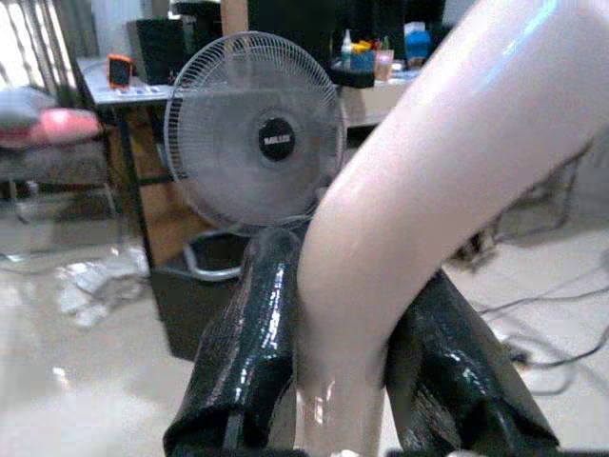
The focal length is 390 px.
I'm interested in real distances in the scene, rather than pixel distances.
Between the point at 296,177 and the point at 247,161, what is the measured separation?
116 mm

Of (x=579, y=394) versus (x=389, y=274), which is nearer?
(x=389, y=274)

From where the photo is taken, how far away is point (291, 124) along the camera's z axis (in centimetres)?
82.5

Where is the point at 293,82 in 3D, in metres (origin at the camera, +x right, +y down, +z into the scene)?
(-0.025, -0.301, 0.822)

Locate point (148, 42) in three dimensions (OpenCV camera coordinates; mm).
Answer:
(-421, -486, 1033)

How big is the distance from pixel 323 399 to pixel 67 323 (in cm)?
130.7

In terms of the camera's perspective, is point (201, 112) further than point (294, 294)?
Yes

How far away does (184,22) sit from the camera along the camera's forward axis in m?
1.065

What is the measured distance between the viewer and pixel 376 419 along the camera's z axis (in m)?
0.090

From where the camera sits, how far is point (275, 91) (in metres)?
0.803

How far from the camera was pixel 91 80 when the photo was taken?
1.178 metres

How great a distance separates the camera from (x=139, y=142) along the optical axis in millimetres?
1006

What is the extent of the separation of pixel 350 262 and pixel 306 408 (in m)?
0.038

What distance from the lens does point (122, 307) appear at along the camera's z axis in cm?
120.1

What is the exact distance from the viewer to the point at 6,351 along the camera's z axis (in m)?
1.040

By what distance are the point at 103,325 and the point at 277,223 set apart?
0.667 meters

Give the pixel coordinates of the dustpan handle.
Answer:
[428, 180]

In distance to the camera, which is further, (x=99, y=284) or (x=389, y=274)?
(x=99, y=284)
